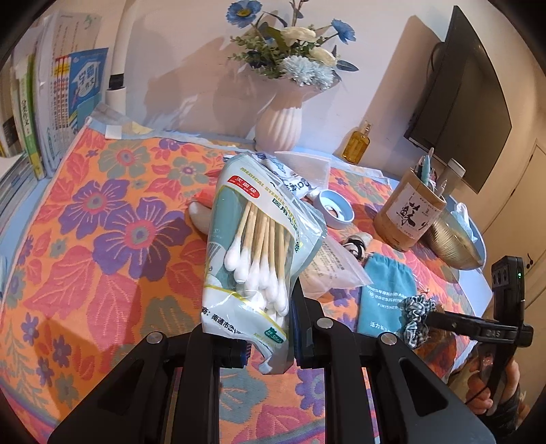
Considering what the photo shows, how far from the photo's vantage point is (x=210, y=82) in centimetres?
36.2

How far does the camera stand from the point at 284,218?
10.0cm

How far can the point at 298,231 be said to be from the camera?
10.6 centimetres

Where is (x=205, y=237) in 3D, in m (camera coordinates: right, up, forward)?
(-0.072, -0.010, 0.226)

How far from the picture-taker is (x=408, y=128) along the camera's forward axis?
0.45 meters

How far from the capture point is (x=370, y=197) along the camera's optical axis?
429 mm

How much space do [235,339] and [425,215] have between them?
33.2cm

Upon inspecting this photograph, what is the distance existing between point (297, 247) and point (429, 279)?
1.128ft

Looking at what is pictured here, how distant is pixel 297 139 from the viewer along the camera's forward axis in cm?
40.5

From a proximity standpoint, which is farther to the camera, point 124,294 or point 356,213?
point 356,213

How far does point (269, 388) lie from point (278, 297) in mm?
114

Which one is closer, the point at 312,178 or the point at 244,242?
the point at 244,242

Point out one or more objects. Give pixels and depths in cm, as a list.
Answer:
- vase (280, 115): 35.7 cm
- swab pack (259, 252): 8.5 cm
- floral cloth (102, 218): 19.1 cm

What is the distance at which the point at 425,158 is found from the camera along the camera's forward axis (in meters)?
0.24

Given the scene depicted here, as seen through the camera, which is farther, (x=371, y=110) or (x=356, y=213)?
(x=371, y=110)

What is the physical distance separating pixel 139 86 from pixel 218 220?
1.527 feet

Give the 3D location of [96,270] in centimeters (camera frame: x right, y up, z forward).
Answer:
(-17.0, -4.2, 14.9)

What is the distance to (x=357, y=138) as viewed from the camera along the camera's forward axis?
52.7 centimetres
